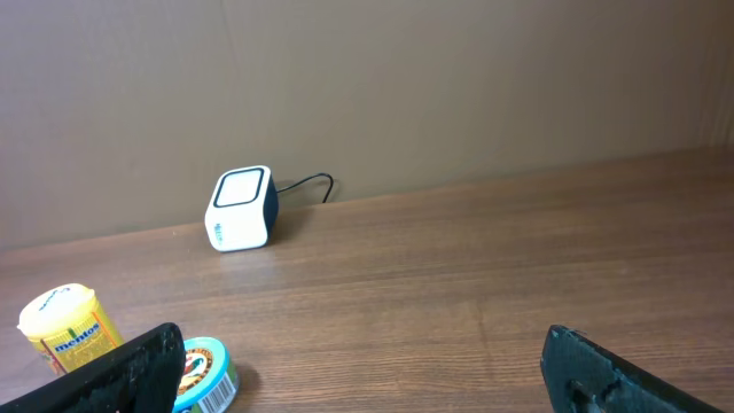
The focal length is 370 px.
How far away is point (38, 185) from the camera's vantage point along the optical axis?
68.3 centimetres

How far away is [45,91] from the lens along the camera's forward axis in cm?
60.7

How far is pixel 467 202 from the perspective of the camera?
1.810ft

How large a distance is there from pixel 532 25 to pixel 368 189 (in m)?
0.347

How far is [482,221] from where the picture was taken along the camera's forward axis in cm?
49.6

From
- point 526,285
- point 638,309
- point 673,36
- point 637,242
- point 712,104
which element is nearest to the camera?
point 638,309

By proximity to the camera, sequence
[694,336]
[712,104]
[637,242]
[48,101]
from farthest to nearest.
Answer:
1. [48,101]
2. [712,104]
3. [637,242]
4. [694,336]

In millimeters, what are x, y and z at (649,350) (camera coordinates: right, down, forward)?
(219, 111, 282)

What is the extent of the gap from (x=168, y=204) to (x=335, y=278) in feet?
1.367

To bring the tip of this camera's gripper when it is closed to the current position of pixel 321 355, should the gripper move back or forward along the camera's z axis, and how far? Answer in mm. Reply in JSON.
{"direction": "forward", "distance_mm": 244}

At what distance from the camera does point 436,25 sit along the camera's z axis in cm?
53.0

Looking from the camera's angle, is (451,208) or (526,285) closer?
(526,285)

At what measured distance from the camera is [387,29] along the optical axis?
0.536 metres

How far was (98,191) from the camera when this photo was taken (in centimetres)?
68.2

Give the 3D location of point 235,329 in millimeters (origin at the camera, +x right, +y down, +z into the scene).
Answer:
(-134, 131, 390)

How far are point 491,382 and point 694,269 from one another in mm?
238

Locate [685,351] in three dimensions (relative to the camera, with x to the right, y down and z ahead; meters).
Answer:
(0.241, 0.110, 0.276)

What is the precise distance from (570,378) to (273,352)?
316mm

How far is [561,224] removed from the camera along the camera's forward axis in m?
0.457

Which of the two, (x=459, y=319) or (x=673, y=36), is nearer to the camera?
(x=459, y=319)

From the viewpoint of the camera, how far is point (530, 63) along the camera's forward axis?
1.783 feet

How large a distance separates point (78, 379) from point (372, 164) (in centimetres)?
57.4

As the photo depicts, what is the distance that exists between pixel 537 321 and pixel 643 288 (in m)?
0.108

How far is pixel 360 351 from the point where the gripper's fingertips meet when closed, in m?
0.258

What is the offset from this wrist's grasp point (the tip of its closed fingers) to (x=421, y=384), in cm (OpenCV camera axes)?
(4.6, 10.7, 19.7)

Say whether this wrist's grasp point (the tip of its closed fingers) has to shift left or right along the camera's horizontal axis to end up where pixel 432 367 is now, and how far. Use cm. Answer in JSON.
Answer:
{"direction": "right", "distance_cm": 5.7}
